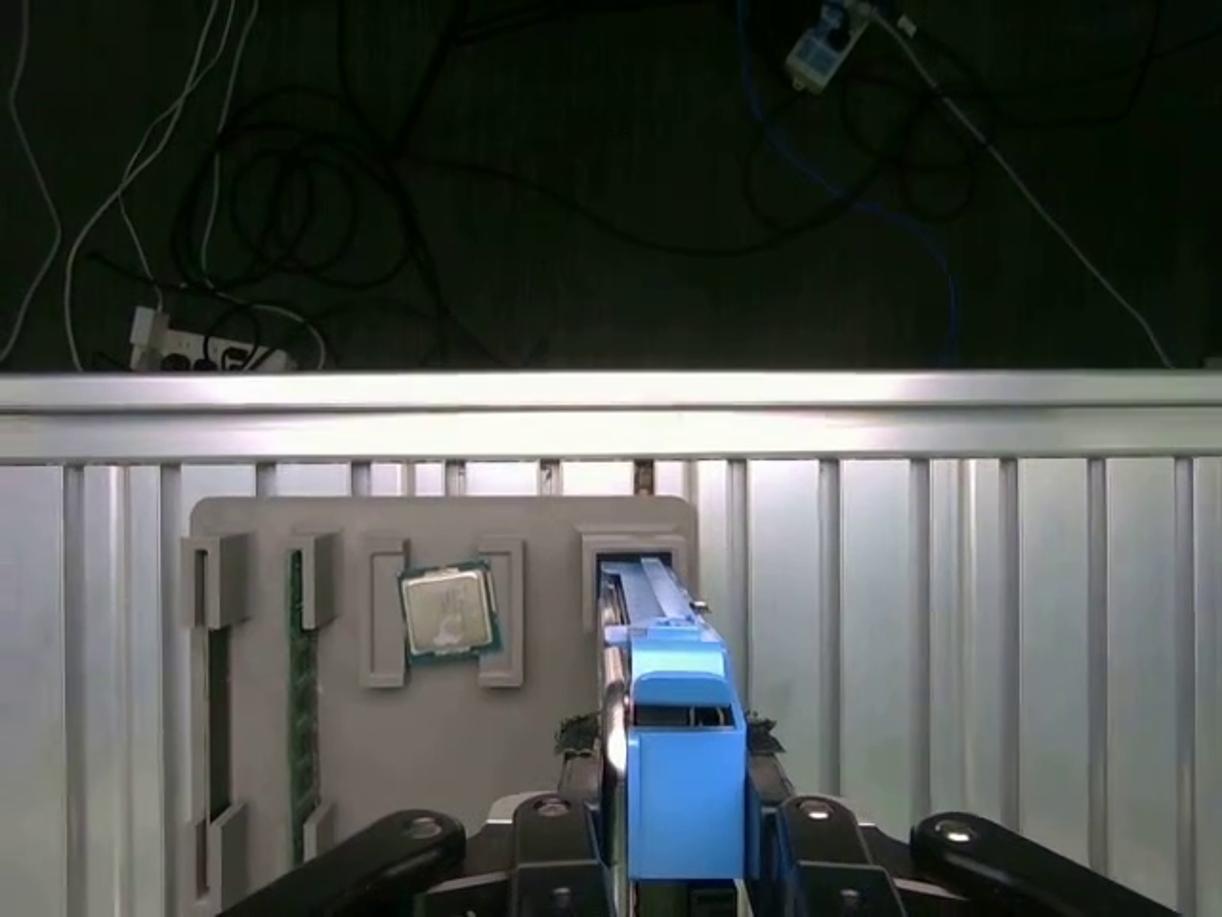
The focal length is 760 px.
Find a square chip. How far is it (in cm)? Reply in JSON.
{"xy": [449, 612], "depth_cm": 29.8}
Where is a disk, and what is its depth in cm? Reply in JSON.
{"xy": [678, 767], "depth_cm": 13.0}
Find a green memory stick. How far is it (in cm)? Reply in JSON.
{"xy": [298, 690], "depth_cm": 28.7}
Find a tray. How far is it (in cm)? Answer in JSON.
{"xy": [258, 537], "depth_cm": 30.6}
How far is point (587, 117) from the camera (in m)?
1.115
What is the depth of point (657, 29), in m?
1.117
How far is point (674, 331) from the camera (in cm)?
112.2
